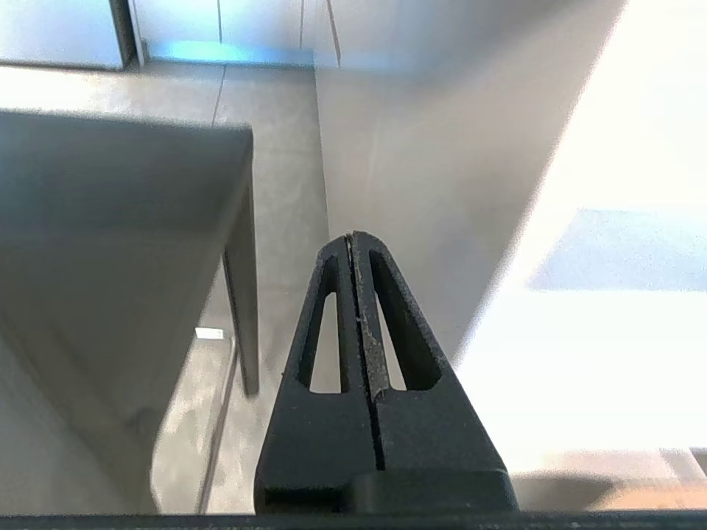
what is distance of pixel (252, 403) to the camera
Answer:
Approximately 0.926 metres
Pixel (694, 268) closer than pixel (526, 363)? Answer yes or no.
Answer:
No
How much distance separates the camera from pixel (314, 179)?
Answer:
Approximately 1.503 metres
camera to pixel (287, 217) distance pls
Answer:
Approximately 1.358 metres
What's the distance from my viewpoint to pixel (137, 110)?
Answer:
Approximately 1.656 metres
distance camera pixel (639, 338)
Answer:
Approximately 0.532 metres
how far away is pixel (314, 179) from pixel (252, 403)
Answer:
Approximately 0.798 metres
